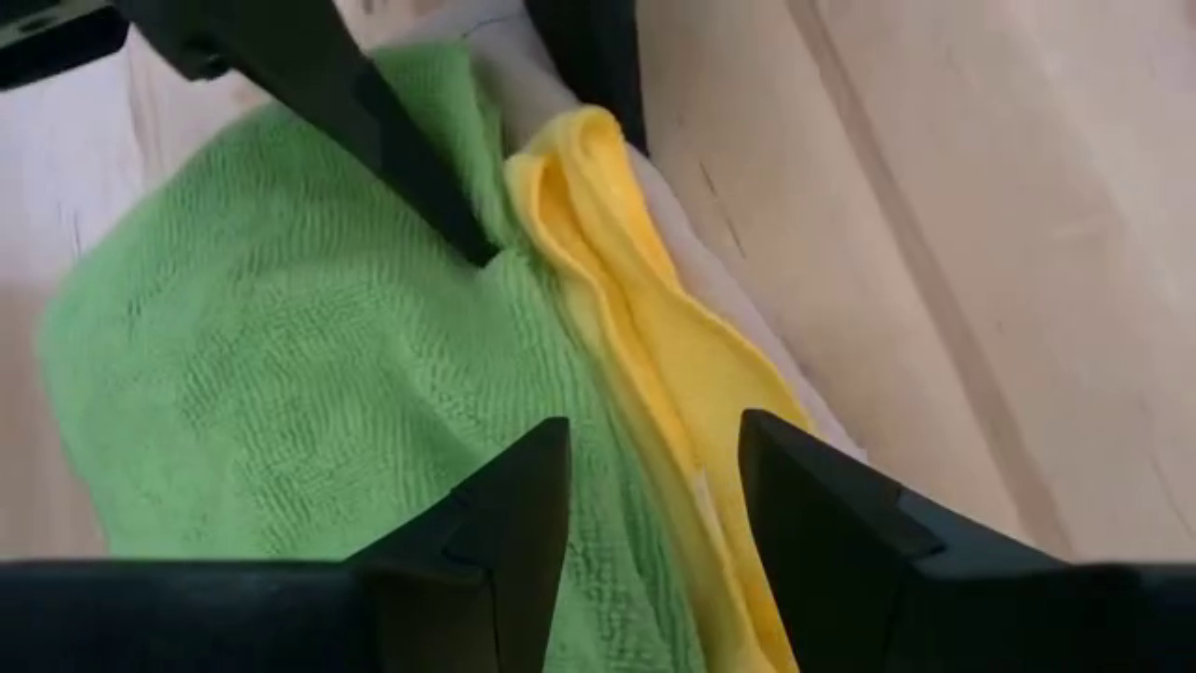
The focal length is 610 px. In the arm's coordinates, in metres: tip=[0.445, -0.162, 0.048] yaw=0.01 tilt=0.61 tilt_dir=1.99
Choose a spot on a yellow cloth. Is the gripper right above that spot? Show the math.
Yellow cloth: pixel (686, 372)
Spot straight below the gripper: (683, 451)
Offset right in the picture ≈ 0.002 m
Offset up in the picture ≈ 0.018 m
Picture right, in the arm's axes = (cos(yaw), sin(yaw)) = (cos(0.01), sin(0.01)) = (1.000, 0.010)
Picture up, in the arm's axes = (-sin(yaw), cos(yaw)) = (-0.010, 1.000)
Move = offset right * picture right + offset up * picture up = 0.002 * (1.000, 0.010) + 0.018 * (-0.010, 1.000) = (0.002, 0.018) m
Target = tip + move = (0.445, -0.162) + (0.002, 0.018) = (0.447, -0.144) m
Length of the move = sqrt(0.002^2 + 0.018^2) = 0.018 m
Lined up (within 0.02 m)? 0.018 < 0.02, so yes
